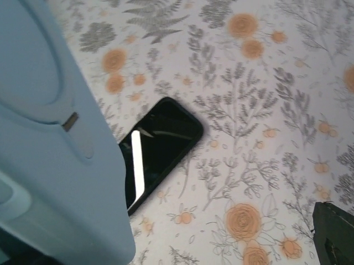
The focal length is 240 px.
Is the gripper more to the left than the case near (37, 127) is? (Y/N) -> N.
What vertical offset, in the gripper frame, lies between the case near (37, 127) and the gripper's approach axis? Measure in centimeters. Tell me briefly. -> Jog 4.5 cm up.
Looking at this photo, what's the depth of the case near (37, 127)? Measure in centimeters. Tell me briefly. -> Close to 6.7 cm.
